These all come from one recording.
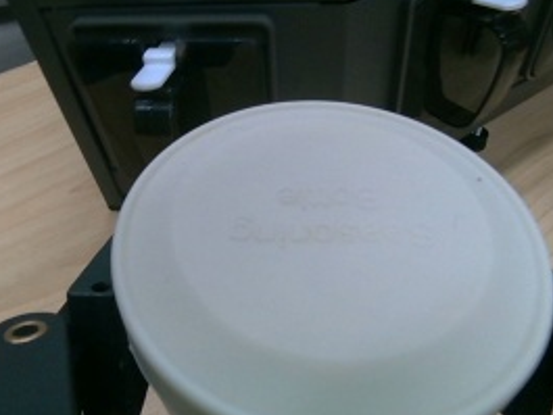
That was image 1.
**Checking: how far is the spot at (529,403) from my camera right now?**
0.082 m

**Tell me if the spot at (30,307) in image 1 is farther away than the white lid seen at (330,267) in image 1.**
yes

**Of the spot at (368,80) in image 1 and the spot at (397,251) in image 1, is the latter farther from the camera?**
no

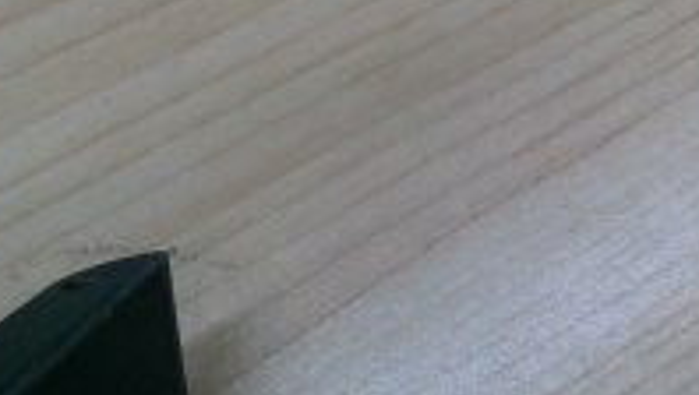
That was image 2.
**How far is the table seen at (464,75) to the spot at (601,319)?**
0.040 m

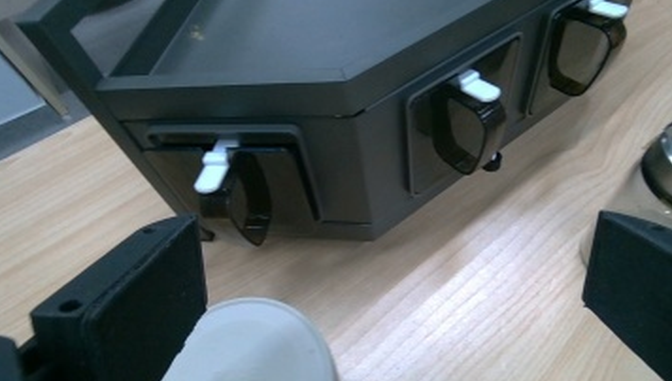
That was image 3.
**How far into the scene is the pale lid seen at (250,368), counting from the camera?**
0.111 m

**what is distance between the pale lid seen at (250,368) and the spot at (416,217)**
0.185 m

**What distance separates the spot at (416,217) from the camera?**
0.276 m

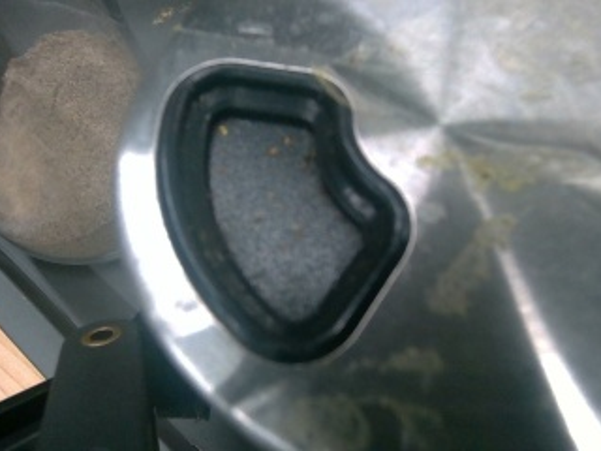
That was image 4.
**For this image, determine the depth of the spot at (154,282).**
0.073 m

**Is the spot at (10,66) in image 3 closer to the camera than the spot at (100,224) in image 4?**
no

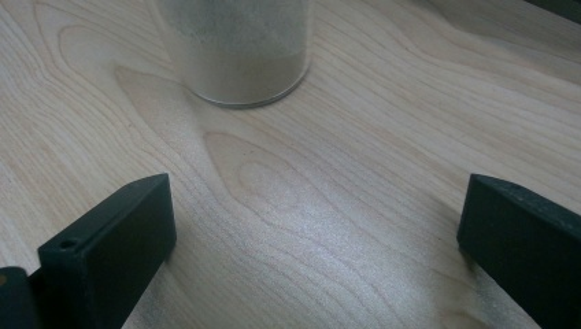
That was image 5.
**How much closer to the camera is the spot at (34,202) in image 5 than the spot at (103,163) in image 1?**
0.111 m

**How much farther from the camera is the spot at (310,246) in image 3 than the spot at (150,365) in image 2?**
0.198 m

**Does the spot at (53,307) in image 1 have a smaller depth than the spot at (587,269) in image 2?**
no

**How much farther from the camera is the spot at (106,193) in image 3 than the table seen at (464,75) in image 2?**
0.210 m

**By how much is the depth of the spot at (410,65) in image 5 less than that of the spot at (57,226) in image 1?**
0.112 m

